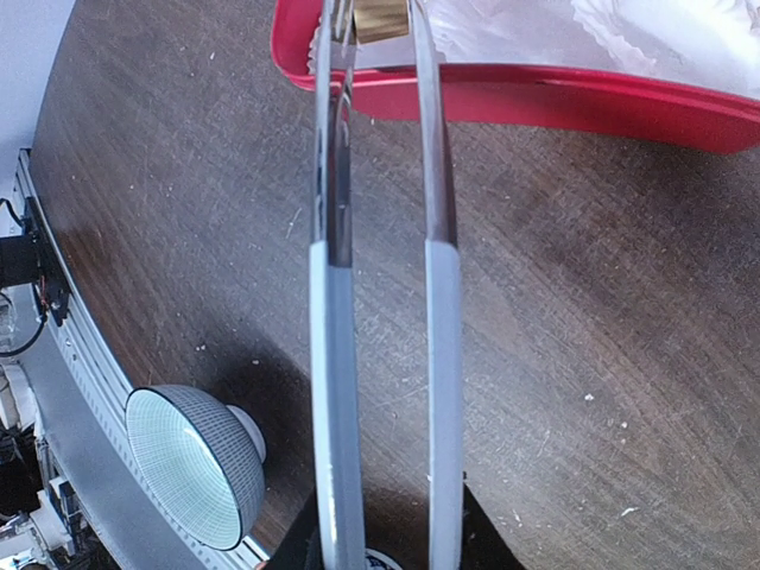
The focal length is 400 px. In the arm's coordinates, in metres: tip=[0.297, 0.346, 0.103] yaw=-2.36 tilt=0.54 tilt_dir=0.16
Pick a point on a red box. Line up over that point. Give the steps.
Red box: at (542, 95)
Going straight down, the gripper lands at: (479, 385)
Error right in the image ≈ 0.031 m
Error up in the image ≈ 0.106 m
Image right, in the arm's axes = (cos(yaw), sin(yaw)) = (cos(-2.36), sin(-2.36)) = (-0.710, -0.704)
Image up, in the arm's axes = (-sin(yaw), cos(yaw)) = (0.704, -0.710)
Move = error right * image right + error up * image up = 0.031 * (-0.710, -0.704) + 0.106 * (0.704, -0.710) = (0.053, -0.097) m
Goal = tip + move = (0.297, 0.346) + (0.053, -0.097) = (0.350, 0.249) m
Distance to move = sqrt(0.053^2 + (-0.097)^2) = 0.111 m
Lined up already (within 0.02 m)? 0.111 >= 0.02, so no
